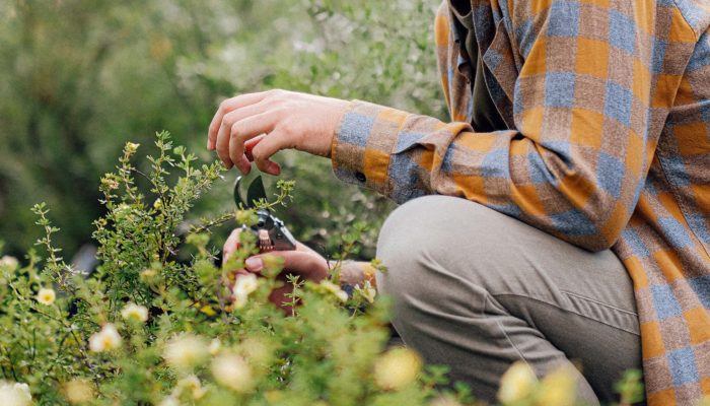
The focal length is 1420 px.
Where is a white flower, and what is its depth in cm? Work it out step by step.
Location: (186, 351)
Opposite edges: (162, 355), (206, 347)
Size in the image = √((206 − 162)² + (355 − 347)²) = 45 px
True size ≈ 3.8 cm
Depth = focal length × true size / size in the image = 1420 × 3.8 / 45 = 119.9 cm
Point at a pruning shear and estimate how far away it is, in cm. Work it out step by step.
Location: (266, 220)
Opposite edges: (238, 177), (282, 250)
Size in the image = √((282 − 238)² + (250 − 177)²) = 85 px
True size ≈ 9.9 cm
Depth = focal length × true size / size in the image = 1420 × 9.9 / 85 = 165.4 cm
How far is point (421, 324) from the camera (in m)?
1.47
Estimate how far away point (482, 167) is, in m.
1.47
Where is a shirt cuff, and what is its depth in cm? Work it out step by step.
Location: (366, 145)
Opposite edges: (359, 185), (374, 105)
Size in the image = √((374 − 359)² + (185 − 105)²) = 81 px
True size ≈ 8.7 cm
Depth = focal length × true size / size in the image = 1420 × 8.7 / 81 = 152.5 cm
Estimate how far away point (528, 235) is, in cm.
147.1
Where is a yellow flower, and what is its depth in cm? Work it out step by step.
Location: (397, 368)
Opposite edges: (374, 381), (418, 357)
Size in the image = √((418 − 374)² + (381 − 357)²) = 50 px
True size ≈ 4.2 cm
Depth = focal length × true size / size in the image = 1420 × 4.2 / 50 = 119.3 cm
